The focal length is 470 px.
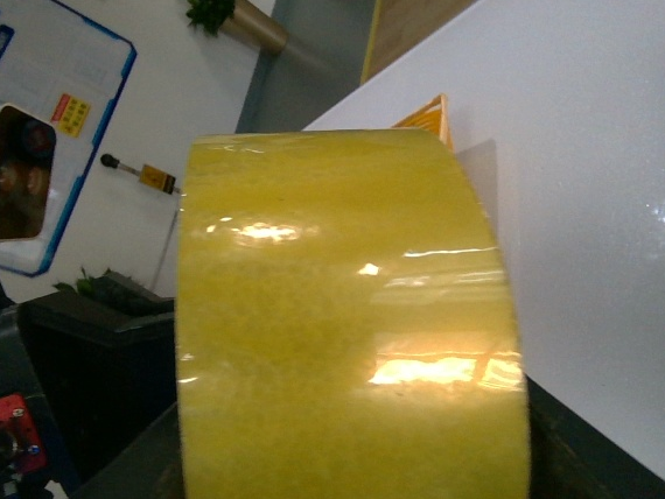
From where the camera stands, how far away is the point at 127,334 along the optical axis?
123 mm

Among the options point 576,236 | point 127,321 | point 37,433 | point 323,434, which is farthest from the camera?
point 576,236

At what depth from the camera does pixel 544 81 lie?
0.486m

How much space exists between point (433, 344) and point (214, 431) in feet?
0.109

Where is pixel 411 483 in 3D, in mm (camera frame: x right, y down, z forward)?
(11, 34, 65)

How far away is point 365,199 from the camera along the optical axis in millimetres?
77

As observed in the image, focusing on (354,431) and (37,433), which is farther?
(37,433)

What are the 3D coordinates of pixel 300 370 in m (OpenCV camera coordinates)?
(-0.005, 0.017, 0.065)

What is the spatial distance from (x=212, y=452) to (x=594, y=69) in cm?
50.0

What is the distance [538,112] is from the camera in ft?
1.562

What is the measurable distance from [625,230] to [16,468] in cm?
40.2

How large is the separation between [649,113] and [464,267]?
0.406m

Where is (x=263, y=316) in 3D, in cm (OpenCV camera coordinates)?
(-1.0, 1.0, 6.7)

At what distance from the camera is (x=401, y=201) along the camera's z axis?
0.077 meters

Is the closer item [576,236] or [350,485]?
[350,485]

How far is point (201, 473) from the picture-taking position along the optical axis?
0.063 metres

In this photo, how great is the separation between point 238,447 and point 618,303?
1.190ft

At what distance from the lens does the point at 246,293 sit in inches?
2.67

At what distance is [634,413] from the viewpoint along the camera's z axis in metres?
0.309

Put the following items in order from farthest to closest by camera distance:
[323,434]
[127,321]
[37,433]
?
[127,321], [37,433], [323,434]

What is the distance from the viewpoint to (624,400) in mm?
317

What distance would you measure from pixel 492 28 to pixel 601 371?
0.439 metres

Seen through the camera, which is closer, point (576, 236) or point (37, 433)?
point (37, 433)
